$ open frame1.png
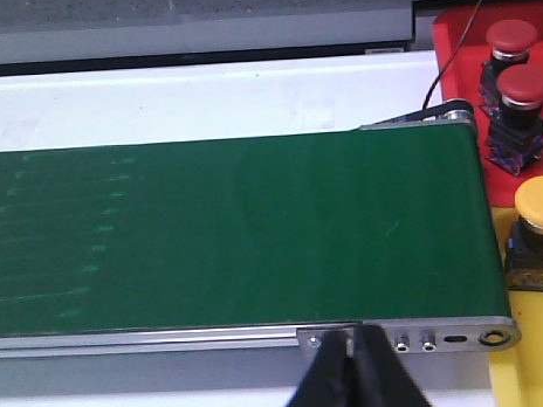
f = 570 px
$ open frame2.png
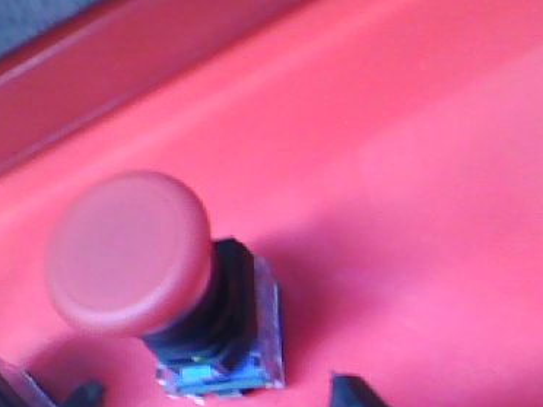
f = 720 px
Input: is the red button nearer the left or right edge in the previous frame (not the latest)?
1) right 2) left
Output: 1
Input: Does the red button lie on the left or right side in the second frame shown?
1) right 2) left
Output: 2
